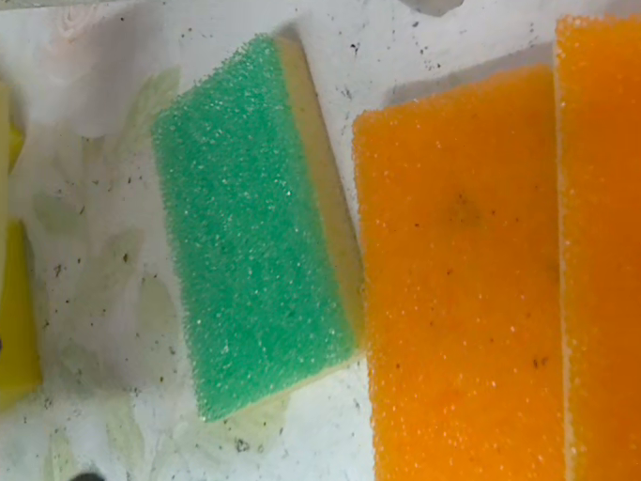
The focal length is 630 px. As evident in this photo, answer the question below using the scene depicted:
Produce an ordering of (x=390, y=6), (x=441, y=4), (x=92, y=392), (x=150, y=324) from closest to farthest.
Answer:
(x=441, y=4), (x=390, y=6), (x=150, y=324), (x=92, y=392)

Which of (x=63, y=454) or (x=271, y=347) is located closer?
(x=271, y=347)

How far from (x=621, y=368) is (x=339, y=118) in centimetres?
13.5

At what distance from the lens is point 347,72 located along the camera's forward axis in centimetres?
23.3

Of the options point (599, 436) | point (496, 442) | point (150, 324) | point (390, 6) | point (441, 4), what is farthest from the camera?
point (150, 324)

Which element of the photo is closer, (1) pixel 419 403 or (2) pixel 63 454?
(1) pixel 419 403

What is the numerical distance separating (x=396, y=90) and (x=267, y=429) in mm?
124

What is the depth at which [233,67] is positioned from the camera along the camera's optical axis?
0.795 feet

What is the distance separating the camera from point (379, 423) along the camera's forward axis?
0.627 ft

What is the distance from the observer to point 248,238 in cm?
23.2

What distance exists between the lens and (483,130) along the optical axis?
0.17m

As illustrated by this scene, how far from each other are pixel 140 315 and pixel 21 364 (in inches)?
3.02

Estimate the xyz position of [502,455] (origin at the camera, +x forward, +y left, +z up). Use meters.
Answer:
(0.167, -0.048, -0.052)

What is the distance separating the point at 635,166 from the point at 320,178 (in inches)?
4.40

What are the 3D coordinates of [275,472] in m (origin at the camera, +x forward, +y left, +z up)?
(0.244, 0.013, -0.075)

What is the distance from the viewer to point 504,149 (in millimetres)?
170

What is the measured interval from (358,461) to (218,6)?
18.6 centimetres

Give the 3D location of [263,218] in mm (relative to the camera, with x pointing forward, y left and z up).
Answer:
(228, 18, 8)

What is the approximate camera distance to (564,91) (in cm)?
14.3

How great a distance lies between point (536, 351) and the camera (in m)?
0.16

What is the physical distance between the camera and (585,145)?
14.0cm

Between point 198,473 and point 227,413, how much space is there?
0.152 ft
